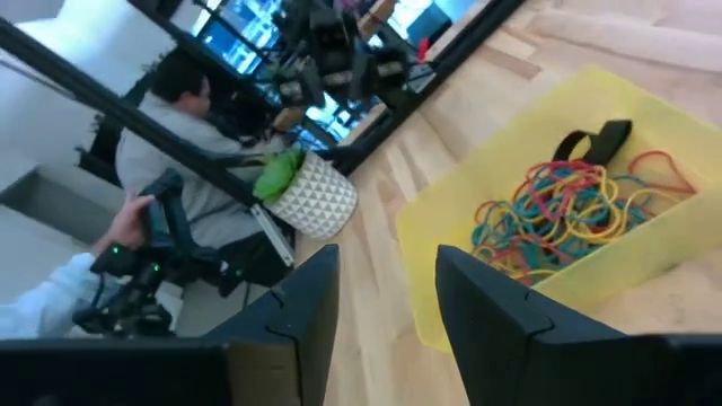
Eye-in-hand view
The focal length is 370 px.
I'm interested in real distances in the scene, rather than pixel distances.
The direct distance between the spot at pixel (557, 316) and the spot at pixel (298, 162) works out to 58.6cm.
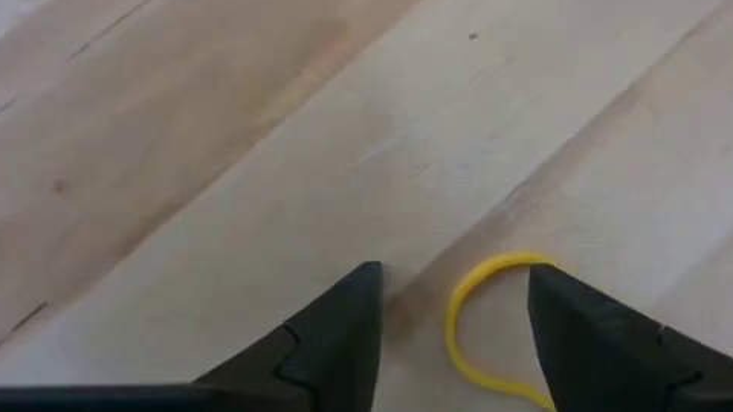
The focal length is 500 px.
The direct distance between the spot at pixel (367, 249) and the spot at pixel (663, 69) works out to 6.3cm.
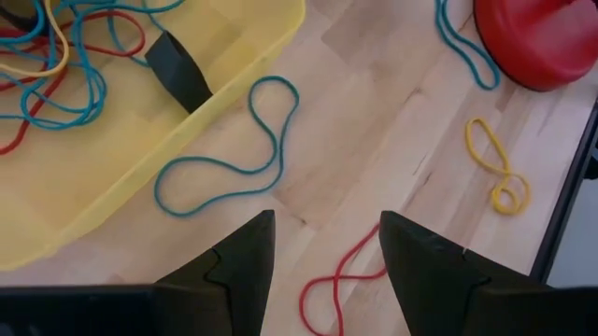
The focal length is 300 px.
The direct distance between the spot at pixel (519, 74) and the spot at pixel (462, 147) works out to 10.5cm.
